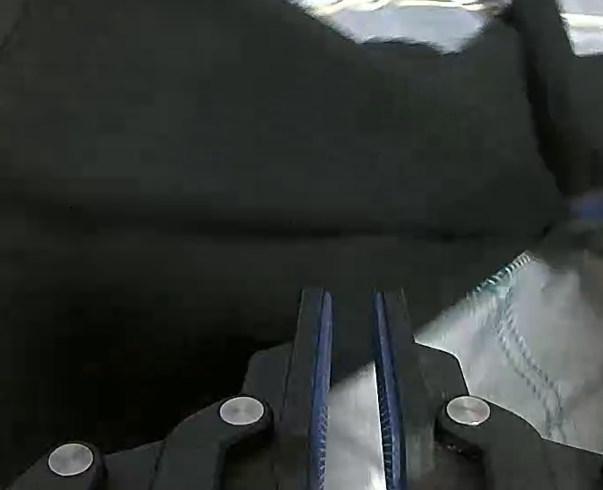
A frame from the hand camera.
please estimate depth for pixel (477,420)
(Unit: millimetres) 75 mm.
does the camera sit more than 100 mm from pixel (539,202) Yes.
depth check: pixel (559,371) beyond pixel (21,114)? Yes.
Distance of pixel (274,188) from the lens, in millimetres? 219 mm.
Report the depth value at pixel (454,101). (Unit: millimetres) 283 mm.
